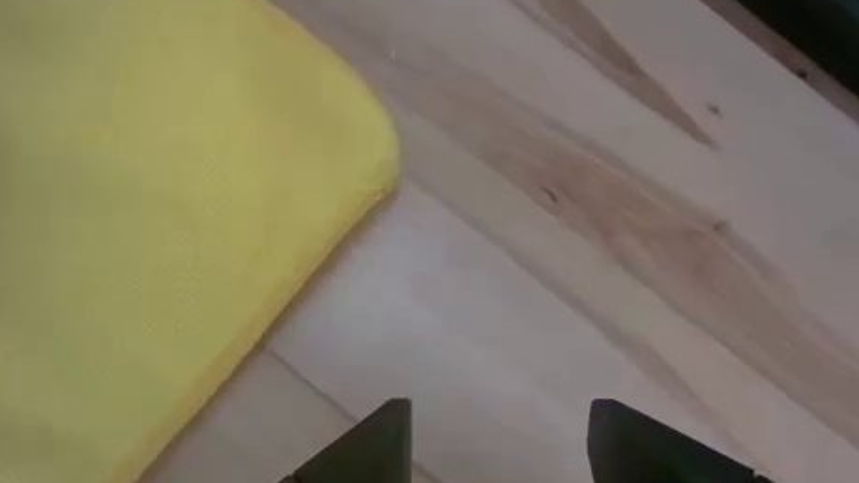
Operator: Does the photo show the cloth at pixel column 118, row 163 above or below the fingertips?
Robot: above
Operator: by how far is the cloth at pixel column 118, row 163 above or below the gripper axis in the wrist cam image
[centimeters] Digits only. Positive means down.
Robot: -3.7
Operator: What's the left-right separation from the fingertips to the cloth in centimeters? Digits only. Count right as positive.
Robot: -9.7
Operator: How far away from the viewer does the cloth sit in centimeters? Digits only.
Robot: 16.0
